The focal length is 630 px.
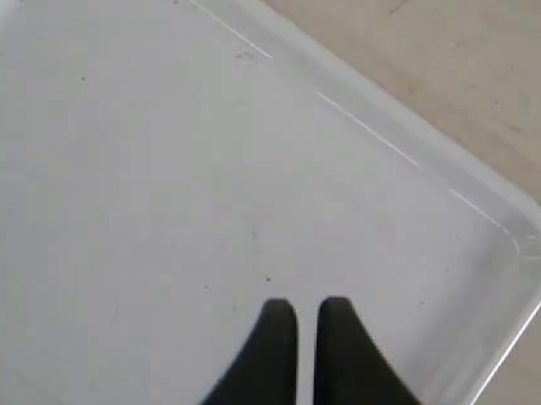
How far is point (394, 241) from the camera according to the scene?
0.26 meters

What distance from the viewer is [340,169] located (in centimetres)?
25.9

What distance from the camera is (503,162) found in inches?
10.17

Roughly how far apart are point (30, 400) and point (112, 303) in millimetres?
50

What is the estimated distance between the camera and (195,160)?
26.0cm

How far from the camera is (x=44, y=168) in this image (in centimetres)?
26.1

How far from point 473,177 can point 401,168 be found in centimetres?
3.0

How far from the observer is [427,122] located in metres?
0.26

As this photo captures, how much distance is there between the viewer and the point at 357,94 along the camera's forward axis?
25.6 cm

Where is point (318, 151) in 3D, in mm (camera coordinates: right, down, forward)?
(20, -21, 259)

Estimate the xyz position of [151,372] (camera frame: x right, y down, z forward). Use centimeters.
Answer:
(-4.8, 6.9, 26.4)

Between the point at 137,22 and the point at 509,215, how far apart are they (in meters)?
0.17

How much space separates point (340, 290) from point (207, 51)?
0.368 ft

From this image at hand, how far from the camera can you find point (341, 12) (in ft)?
0.84

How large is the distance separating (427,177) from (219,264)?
0.305 feet

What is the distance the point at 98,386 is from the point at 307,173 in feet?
0.40

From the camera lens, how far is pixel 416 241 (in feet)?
0.85

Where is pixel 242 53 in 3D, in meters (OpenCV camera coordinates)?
(-0.011, -0.061, 0.257)
